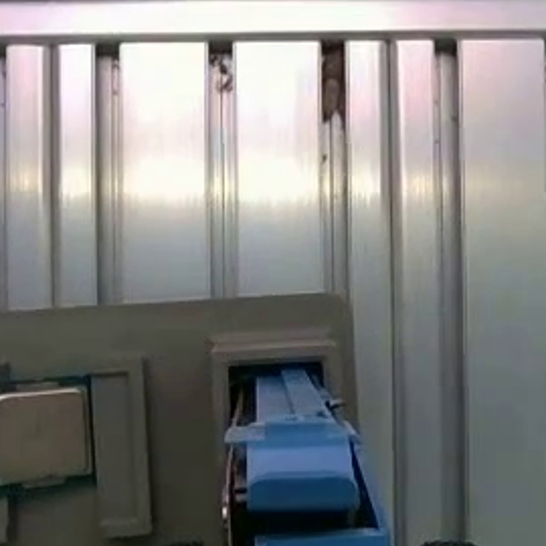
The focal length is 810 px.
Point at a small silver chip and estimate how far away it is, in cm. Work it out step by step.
Location: (37, 423)
Edge pixels: (37, 384), (42, 483)
Size in the image = sqrt((42 - 37)^2 + (483 - 384)^2) = 99 px
True size: about 3.2 cm
Depth = focal length * true size / size in the image = 810 * 3.2 / 99 = 26.2 cm
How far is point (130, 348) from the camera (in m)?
0.271
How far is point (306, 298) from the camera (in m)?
0.277
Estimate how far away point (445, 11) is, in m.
0.285
